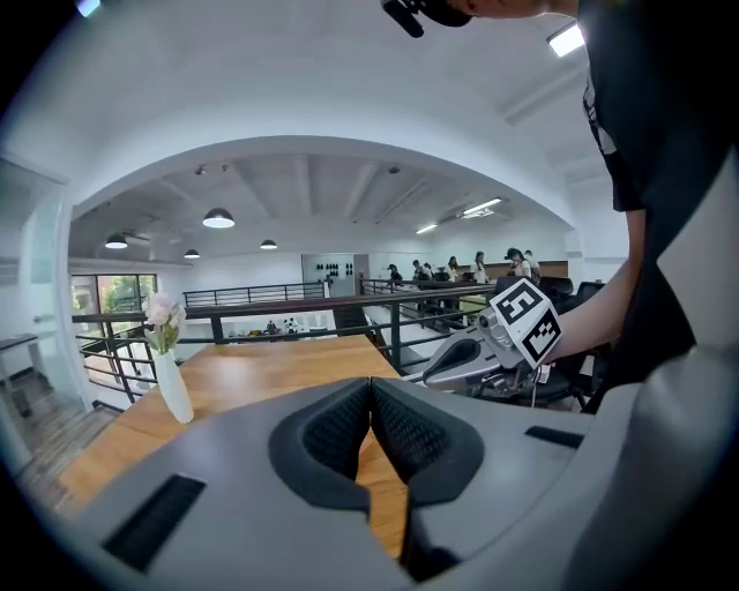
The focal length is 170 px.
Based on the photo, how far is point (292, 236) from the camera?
6.354 m

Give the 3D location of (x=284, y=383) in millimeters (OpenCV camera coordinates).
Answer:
(-334, 358, 600)

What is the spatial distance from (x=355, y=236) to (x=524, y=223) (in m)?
6.131

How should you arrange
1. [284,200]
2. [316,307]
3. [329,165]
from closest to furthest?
[316,307] → [329,165] → [284,200]

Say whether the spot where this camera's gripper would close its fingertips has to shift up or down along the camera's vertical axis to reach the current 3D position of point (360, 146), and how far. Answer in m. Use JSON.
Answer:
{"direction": "up", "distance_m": 1.420}

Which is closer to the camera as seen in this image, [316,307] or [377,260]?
[316,307]

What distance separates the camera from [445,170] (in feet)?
5.543

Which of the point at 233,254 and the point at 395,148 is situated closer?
the point at 395,148

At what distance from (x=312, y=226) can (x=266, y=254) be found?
2.154 meters

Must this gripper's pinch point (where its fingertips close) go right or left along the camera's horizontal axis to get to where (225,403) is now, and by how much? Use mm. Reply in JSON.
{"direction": "left", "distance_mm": 506}

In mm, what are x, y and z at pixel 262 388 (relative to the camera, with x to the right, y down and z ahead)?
(-407, 364, 554)

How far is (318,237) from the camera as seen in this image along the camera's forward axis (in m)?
6.660

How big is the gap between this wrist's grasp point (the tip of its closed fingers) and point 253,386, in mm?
715

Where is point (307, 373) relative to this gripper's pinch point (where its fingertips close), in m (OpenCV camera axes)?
(-0.272, 0.290, 0.571)

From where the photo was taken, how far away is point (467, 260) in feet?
18.552

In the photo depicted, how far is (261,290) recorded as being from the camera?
6338 millimetres

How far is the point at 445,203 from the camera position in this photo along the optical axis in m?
5.589

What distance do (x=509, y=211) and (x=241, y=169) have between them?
773.5 cm

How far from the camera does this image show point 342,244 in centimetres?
690.5

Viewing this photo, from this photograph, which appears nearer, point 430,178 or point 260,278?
point 430,178

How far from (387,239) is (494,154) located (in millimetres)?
5171

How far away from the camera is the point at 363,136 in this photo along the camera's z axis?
1.247 meters

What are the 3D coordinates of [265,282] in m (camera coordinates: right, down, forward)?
(-4.146, -0.430, 6.290)

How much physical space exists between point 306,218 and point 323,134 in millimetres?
5981

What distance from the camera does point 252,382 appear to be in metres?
0.582

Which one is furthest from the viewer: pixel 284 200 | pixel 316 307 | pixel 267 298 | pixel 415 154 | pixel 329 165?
pixel 267 298

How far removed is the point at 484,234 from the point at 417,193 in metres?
2.683
